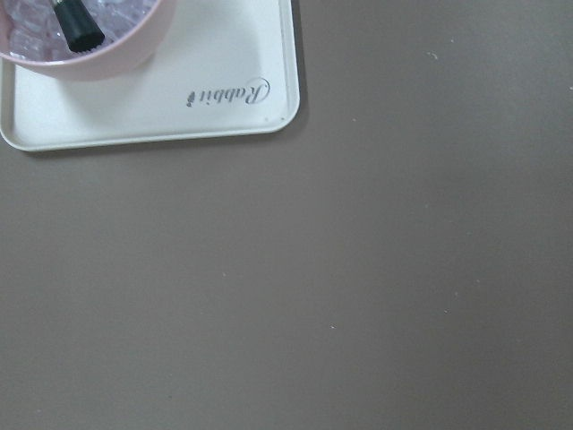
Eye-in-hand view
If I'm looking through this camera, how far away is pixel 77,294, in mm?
about 406 mm
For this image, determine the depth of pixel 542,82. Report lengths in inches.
about 17.0 in
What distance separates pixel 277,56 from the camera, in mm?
about 437 mm
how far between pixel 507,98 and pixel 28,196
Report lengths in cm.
about 50.2 cm
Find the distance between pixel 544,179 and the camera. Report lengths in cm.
about 41.5 cm
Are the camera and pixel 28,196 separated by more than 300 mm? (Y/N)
Y
